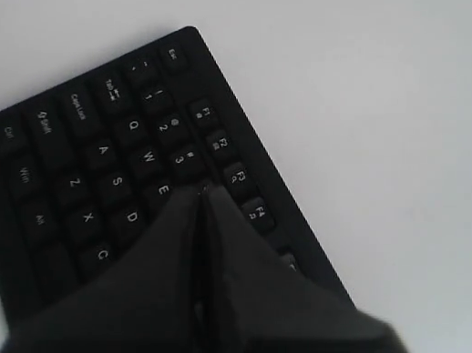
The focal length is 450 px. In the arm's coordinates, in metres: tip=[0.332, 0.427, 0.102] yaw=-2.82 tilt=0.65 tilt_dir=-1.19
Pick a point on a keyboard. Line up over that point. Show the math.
Keyboard: at (77, 166)
Spot straight below the gripper: (200, 246)
Gap right in the image ≈ -0.062 m
Gap up in the image ≈ 0.038 m
Image right, in the arm's axes = (cos(yaw), sin(yaw)) = (cos(-2.82), sin(-2.82)) = (-0.949, -0.316)
Image up, in the arm's axes = (-sin(yaw), cos(yaw)) = (0.316, -0.949)
Move = gap right * image right + gap up * image up = -0.062 * (-0.949, -0.316) + 0.038 * (0.316, -0.949) = (0.071, -0.016) m
New position = tip + move = (0.332, 0.427) + (0.071, -0.016) = (0.403, 0.411) m
Length of the move = sqrt(0.071^2 + (-0.016)^2) = 0.073 m
Lined up already (within 0.02 m)? 0.073 >= 0.02, so no
